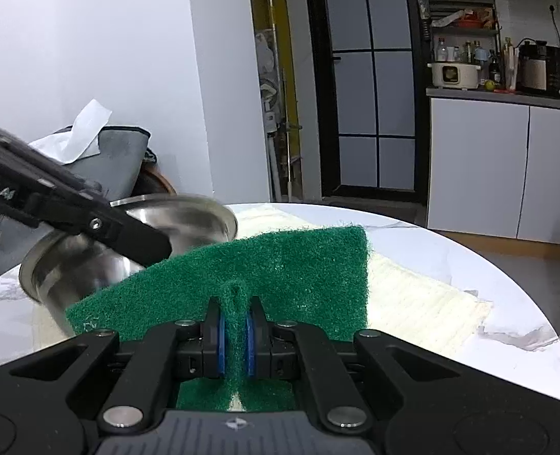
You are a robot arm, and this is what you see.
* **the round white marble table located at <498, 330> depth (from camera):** 10 inches
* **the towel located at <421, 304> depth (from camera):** 12 inches
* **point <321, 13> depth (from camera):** 84 inches
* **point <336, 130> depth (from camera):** 97 inches
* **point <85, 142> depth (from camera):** 27 inches
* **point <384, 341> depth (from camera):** 3 inches
